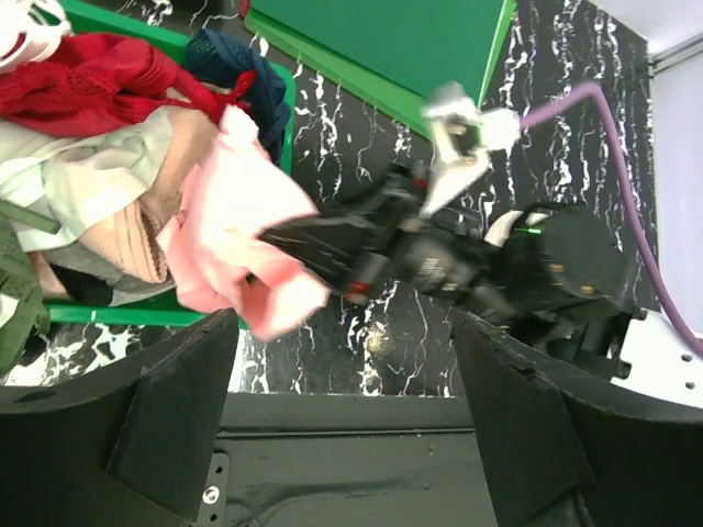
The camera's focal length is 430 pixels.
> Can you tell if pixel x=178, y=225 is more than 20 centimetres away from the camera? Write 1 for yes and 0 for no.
1
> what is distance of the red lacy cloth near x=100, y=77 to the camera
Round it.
25 centimetres
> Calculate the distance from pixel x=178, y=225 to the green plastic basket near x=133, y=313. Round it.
7 centimetres
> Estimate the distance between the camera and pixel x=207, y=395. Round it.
12 centimetres
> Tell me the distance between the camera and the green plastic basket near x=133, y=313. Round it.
32 centimetres
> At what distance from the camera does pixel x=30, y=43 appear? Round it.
26 centimetres
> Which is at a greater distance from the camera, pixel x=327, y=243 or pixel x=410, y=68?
pixel x=410, y=68
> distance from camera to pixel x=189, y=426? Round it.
11 centimetres
